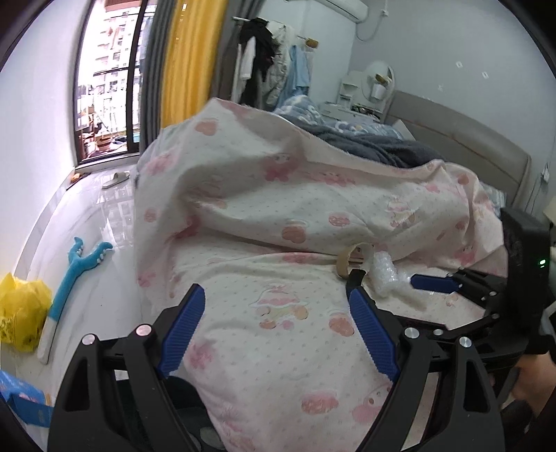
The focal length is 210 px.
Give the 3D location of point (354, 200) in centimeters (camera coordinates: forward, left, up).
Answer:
(28.6, -11.0, 4.2)

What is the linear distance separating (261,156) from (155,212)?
0.511 ft

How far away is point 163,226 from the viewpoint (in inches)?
9.84

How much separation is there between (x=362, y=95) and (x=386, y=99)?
1.348ft

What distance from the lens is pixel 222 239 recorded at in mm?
288

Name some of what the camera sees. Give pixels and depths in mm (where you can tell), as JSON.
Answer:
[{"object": "brown cardboard tape ring", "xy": [348, 261]}, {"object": "blue plush toy", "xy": [74, 274]}, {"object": "pink-patterned quilt", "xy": [263, 194], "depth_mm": 286}, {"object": "yellow plastic bag", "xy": [22, 313]}, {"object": "grey blanket", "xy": [378, 145], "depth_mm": 446}]

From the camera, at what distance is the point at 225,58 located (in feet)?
4.236

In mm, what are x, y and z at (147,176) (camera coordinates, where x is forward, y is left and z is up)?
(260, 185, 77)

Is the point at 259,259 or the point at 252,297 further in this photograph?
the point at 259,259

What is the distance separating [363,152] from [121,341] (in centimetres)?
43.6

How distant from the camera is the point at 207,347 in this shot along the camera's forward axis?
183mm

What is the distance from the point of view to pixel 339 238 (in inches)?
10.78

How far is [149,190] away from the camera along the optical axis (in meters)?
0.251

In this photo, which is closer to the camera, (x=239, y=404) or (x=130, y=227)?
(x=239, y=404)

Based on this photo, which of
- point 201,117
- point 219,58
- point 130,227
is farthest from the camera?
point 219,58

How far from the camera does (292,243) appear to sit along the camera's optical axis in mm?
273

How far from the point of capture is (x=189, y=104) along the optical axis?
1.470 meters

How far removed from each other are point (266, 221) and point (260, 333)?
135 millimetres
